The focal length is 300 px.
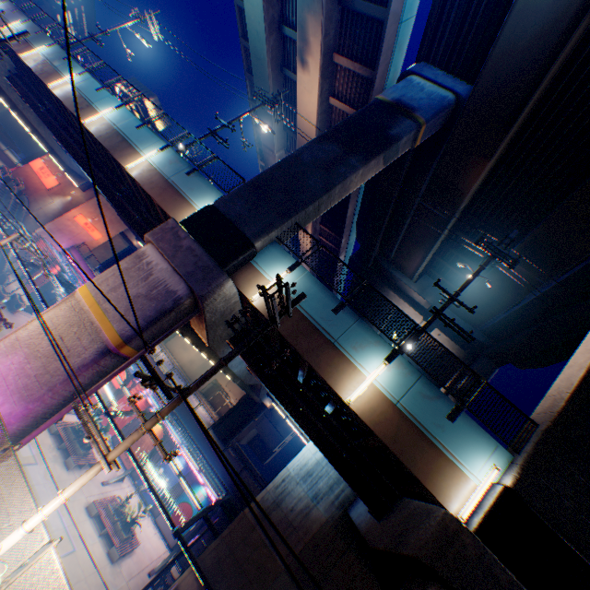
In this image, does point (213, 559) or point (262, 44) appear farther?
point (262, 44)

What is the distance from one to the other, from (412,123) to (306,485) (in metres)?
19.8

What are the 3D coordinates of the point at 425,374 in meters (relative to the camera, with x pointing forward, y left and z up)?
(41.22, -18.23, -11.14)

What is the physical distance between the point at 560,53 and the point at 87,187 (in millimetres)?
44628

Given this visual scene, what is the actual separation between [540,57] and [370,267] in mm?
19315

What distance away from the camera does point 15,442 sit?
31.6 feet

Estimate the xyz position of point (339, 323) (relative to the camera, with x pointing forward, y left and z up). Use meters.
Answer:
(10.81, -1.64, -1.03)

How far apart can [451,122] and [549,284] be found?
11393 millimetres

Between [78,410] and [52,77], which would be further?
[52,77]

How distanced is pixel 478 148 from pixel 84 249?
45644 mm

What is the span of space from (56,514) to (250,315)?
1788 centimetres

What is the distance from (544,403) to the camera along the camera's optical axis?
9.66m

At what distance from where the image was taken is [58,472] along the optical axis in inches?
790

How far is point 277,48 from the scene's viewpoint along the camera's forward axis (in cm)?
2203

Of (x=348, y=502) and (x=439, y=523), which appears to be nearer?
(x=439, y=523)

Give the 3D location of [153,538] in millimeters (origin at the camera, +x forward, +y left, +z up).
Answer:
(23578, 11310, -19489)

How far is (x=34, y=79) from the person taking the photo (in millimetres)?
22344

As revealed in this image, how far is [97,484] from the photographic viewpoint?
22.5 metres

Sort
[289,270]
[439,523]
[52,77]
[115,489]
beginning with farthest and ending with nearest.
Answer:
1. [115,489]
2. [52,77]
3. [289,270]
4. [439,523]

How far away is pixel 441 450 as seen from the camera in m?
8.92

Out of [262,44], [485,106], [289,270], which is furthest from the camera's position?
[262,44]

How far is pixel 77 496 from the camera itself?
20031mm

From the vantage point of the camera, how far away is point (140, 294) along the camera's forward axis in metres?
10.8
